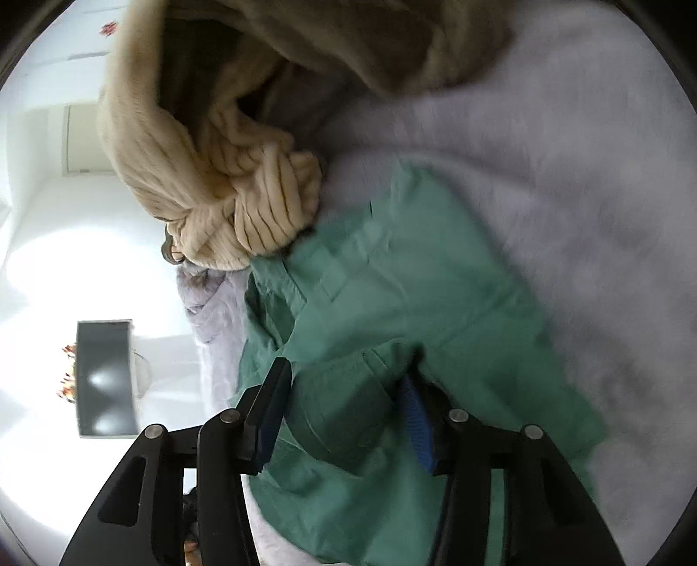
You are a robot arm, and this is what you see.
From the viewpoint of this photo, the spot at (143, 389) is 114.6cm away.
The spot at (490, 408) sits 10.7cm from the camera.
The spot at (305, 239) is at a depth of 27.5cm.
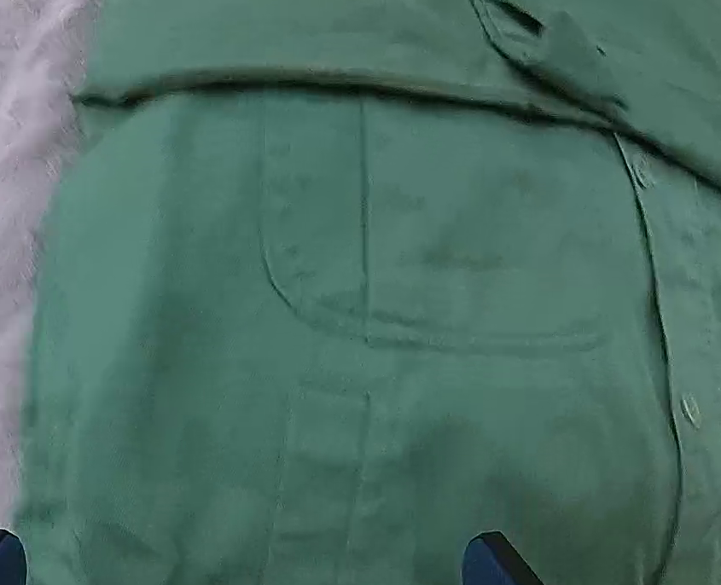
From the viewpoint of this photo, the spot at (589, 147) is 35.8cm away.
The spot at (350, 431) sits 25.6cm from the camera.
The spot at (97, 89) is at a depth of 25.8cm.
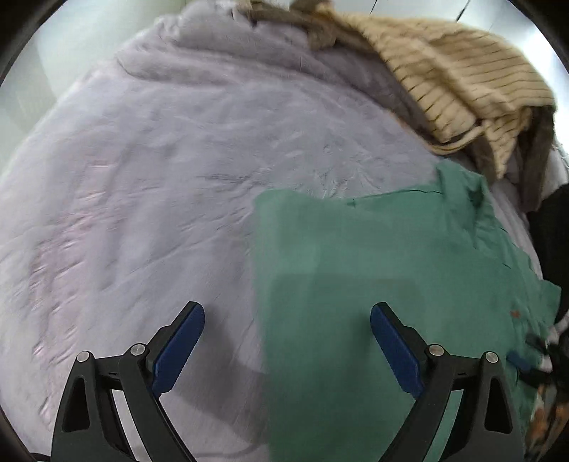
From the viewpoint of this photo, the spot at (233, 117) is 19.9cm away.
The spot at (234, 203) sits 16.0cm from the camera.
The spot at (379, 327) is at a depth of 10.5cm.
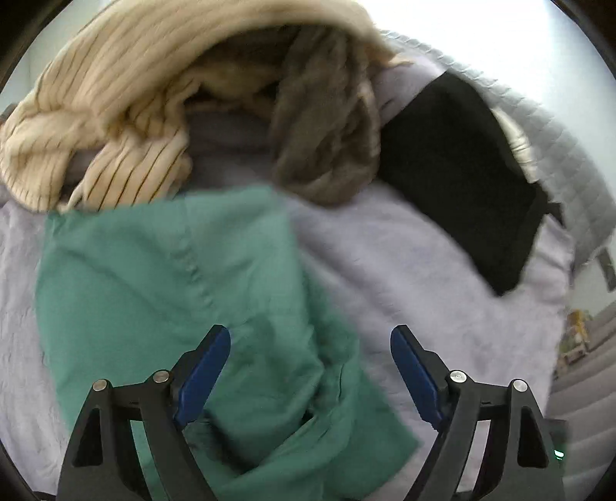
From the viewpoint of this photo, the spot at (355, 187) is 34.6cm away.
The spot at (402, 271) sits 31.1cm from the camera.
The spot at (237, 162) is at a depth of 31.0cm.
